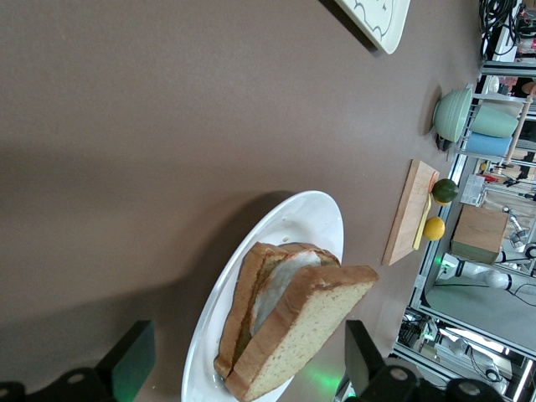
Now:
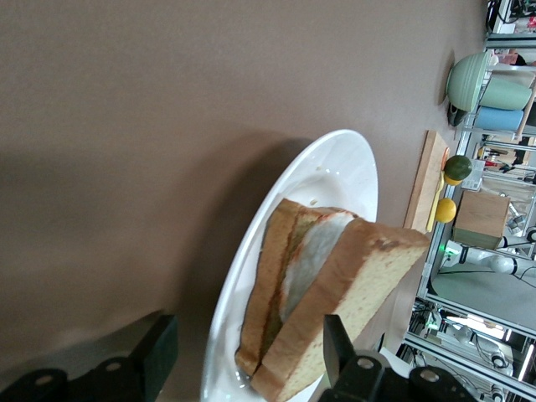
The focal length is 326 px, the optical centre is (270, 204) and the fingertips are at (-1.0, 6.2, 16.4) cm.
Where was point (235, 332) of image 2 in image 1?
[214, 344]
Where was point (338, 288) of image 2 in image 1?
[289, 317]
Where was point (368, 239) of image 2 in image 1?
[310, 283]
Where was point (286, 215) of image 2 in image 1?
[256, 256]
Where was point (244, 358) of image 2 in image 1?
[221, 365]
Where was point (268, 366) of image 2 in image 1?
[237, 372]
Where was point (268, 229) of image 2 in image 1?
[243, 265]
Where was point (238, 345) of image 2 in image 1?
[216, 354]
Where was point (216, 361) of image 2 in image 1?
[197, 363]
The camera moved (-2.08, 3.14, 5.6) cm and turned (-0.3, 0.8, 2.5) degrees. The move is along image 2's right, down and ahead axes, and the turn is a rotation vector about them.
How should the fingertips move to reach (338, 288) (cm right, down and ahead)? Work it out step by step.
In image 1: (289, 317)
Lens distortion: small
Corrected for the turn = (289, 317) rotated by (0.3, -0.8, -2.5) degrees = (289, 314)
Parallax in x = 289 - 338 = -49 px
Pixels from centre = 289 - 270 = 19 px
Depth = (focal length · move right - pixels from centre · move ahead) / parallax = (326 · (-2.08) - 19 · 5.6) / (-49) = (-678.08 - 106.4) / (-49) = -784.48 / (-49) = 16.0 cm
Right of the camera = (x - centre x) · depth / focal length = (338 - 270) · 16.0 / 326 = 3.3 cm
Down from the camera = (y - centre y) · depth / focal length = (288 - 204) · 16.0 / 326 = 4.1 cm
Offset = (right, down, depth) - fingertips = (3.3, 4.1, 16.0) - (-1.0, 6.2, 16.4) = (4.3, -2.1, -0.4) cm
Between the fingers? no
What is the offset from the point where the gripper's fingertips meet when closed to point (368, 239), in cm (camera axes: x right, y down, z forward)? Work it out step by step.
In image 1: (310, 283)
Lens distortion: small
Corrected for the turn = (310, 283) rotated by (0.3, -0.8, -2.5) degrees = (309, 279)
Parallax in x = 309 - 368 = -59 px
Pixels from centre = 309 - 270 = 39 px
Depth = (focal length · move right - pixels from centre · move ahead) / parallax = (326 · (-2.08) - 39 · 5.6) / (-59) = (-678.08 - 218.4) / (-59) = -896.48 / (-59) = 15.2 cm
Right of the camera = (x - centre x) · depth / focal length = (368 - 270) · 15.2 / 326 = 4.6 cm
Down from the camera = (y - centre y) · depth / focal length = (239 - 204) · 15.2 / 326 = 1.6 cm
Offset = (right, down, depth) - fingertips = (4.6, 1.6, 15.2) - (-1.0, 6.2, 16.4) = (5.6, -4.6, -1.2) cm
Between the fingers? no
